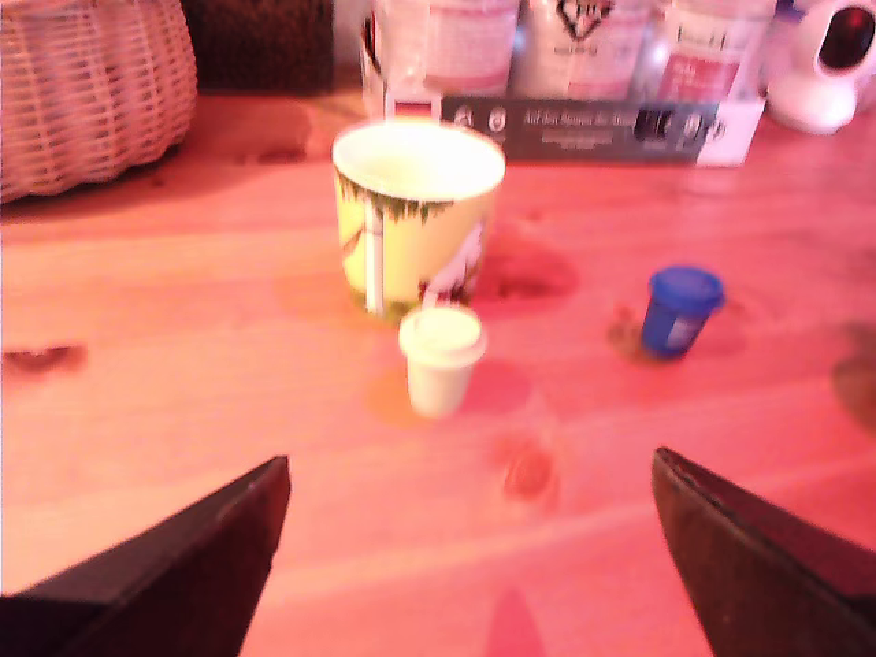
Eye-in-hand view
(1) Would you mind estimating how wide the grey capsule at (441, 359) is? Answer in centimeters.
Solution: 3.2 centimeters
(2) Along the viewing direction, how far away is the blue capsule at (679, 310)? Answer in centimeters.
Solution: 29.4 centimeters
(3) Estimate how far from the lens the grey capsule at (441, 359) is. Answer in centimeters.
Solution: 24.7 centimeters
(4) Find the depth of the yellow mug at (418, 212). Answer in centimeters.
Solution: 27.0 centimeters
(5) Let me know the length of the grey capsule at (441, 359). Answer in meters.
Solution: 0.046 meters
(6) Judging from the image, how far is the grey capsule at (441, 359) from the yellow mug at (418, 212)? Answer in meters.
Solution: 0.068 meters
